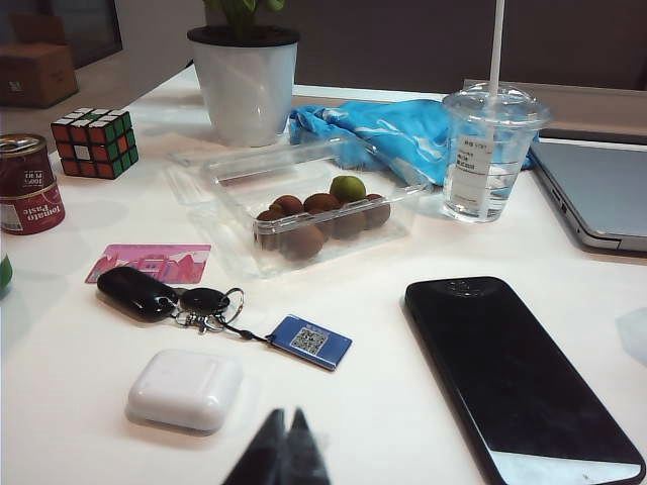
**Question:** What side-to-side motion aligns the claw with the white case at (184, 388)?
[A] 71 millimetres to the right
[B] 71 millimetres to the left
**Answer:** [B] 71 millimetres to the left

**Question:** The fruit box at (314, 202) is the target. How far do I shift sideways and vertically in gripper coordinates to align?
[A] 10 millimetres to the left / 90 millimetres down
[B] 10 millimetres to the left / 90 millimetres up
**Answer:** [A] 10 millimetres to the left / 90 millimetres down

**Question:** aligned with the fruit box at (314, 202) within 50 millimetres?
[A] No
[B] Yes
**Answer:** [A] No

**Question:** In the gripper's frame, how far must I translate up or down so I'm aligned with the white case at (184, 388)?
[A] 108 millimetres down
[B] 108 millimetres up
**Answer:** [A] 108 millimetres down

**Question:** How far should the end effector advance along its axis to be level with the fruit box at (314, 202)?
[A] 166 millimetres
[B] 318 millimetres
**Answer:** [B] 318 millimetres

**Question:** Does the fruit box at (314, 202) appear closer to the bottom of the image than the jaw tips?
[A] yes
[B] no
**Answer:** [B] no

